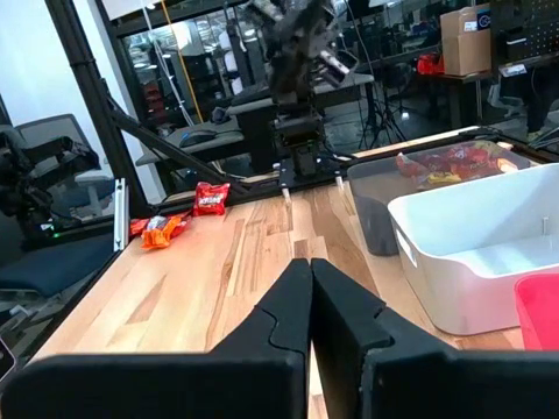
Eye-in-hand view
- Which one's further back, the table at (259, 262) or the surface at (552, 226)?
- The table at (259, 262).
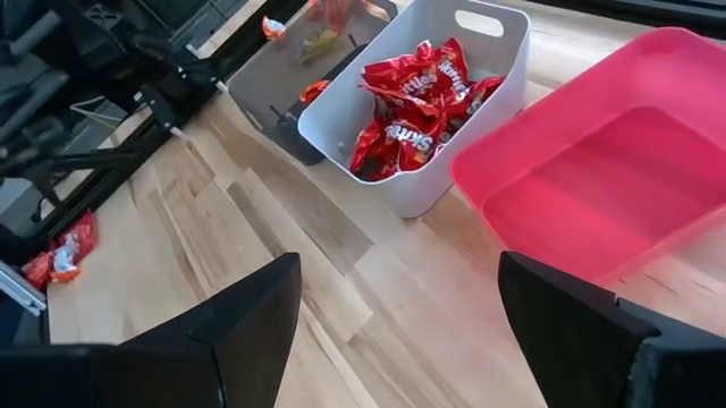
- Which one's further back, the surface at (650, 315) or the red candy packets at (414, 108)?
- The red candy packets at (414, 108).
